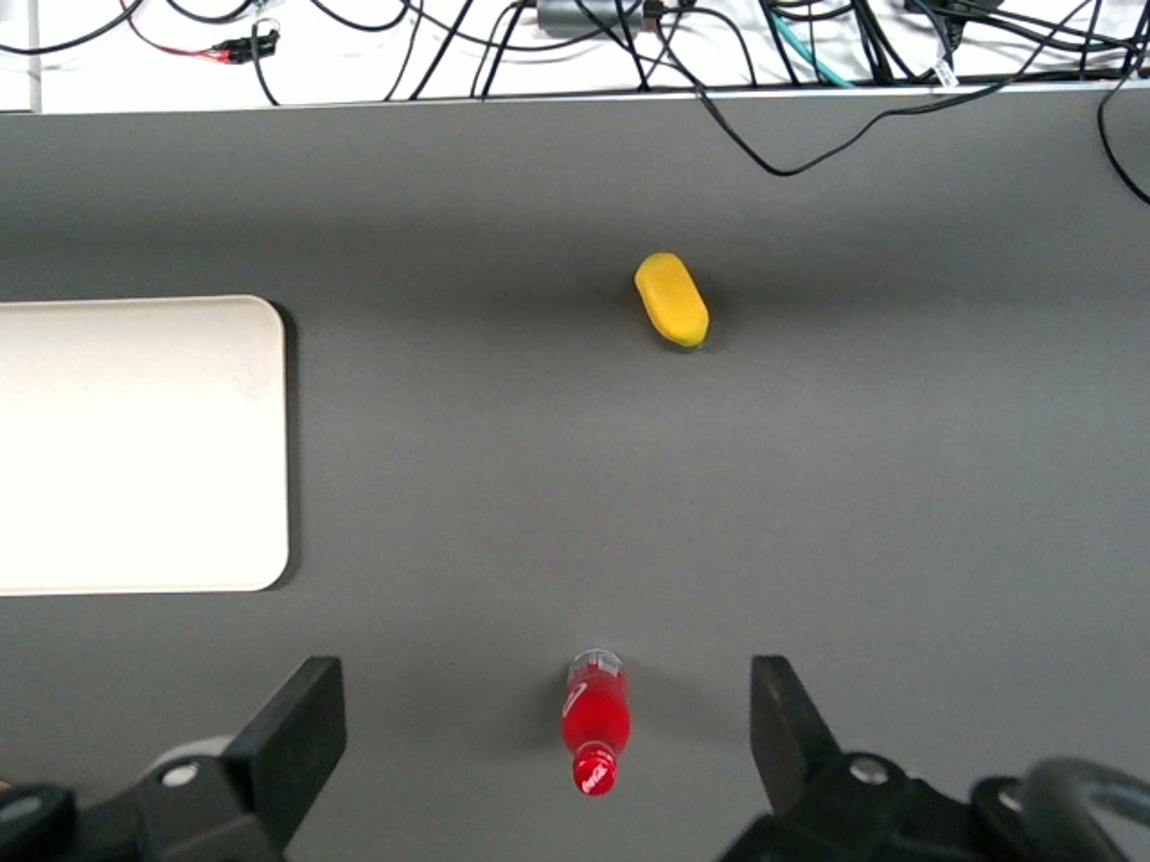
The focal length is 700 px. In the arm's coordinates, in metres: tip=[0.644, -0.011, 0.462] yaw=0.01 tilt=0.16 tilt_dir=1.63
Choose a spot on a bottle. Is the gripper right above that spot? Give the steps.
Bottle: pixel (597, 724)
Going straight down, the gripper lands at: (581, 506)
Error right in the image ≈ 0.011 m
Error up in the image ≈ -0.142 m
Image right, in the arm's axes = (cos(yaw), sin(yaw)) = (cos(0.01), sin(0.01)) = (1.000, 0.010)
Image up, in the arm's axes = (-sin(yaw), cos(yaw)) = (-0.010, 1.000)
Move = error right × image right + error up × image up = 0.011 × (1.000, 0.010) + (-0.142) × (-0.010, 1.000) = (0.012, -0.142) m
New position = tip + move = (0.644, -0.011) + (0.012, -0.142) = (0.656, -0.153) m
Distance to move = √(0.012² + (-0.142)²) = 0.143 m
Lined up (within 0.02 m)? 0.143 ≥ 0.02, so no
